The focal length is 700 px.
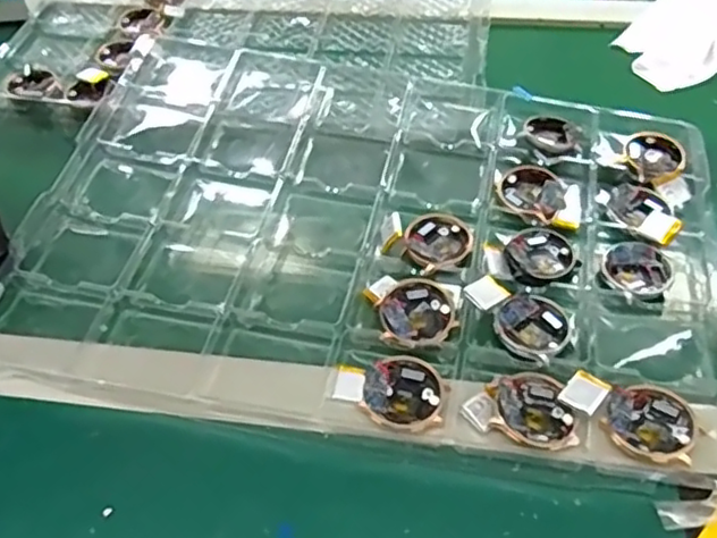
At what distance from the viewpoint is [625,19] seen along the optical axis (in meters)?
0.648

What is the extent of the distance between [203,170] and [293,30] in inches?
8.67

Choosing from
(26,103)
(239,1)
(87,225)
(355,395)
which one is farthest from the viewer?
(239,1)

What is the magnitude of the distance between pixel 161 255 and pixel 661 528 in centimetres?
33.5

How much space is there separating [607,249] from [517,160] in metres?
0.097

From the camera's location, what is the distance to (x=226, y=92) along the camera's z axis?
1.790 feet

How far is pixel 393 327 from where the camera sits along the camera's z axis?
413 mm

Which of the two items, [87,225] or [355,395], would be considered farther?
[87,225]

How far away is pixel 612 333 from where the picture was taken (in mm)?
420

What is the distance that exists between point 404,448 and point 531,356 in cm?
9.1

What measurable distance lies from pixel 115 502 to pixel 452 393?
0.184m

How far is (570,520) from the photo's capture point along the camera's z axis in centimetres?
34.5

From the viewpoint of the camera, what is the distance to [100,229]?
1.576ft

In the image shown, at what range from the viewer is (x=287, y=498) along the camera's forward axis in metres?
0.359

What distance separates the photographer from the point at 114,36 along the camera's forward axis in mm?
666

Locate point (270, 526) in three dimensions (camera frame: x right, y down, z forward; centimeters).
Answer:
(-4.3, 12.7, 34.9)

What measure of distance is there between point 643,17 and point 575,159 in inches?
9.32

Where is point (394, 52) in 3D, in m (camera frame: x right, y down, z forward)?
(0.032, -0.192, 0.618)

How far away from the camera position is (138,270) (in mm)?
461

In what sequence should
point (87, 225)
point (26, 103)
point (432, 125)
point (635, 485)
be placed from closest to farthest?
point (635, 485) → point (87, 225) → point (432, 125) → point (26, 103)

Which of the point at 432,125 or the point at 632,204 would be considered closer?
the point at 632,204

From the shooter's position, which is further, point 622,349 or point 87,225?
point 87,225

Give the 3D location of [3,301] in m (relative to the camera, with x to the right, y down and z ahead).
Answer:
(-0.222, 0.020, 0.443)
